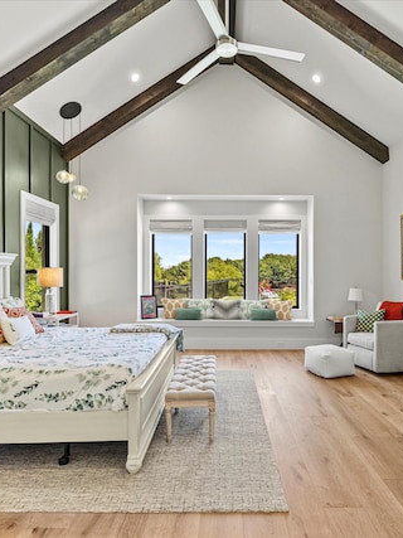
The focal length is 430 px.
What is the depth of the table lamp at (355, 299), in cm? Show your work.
Endpoints: (355, 287), (355, 313)
Actual size ~ 40.1 cm
Size in the image = 313 - 287 = 26 px
Depth = focal length * actual size / size in the image = 430 * 40.1 / 26 = 663.2 cm
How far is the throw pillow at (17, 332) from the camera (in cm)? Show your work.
Endpoints: (3, 335), (32, 324)
Actual size ~ 26.4 cm
Size in the image = sqrt((32 - 3)**2 + (335 - 324)**2) = 31 px
Depth = focal length * actual size / size in the image = 430 * 26.4 / 31 = 366.2 cm
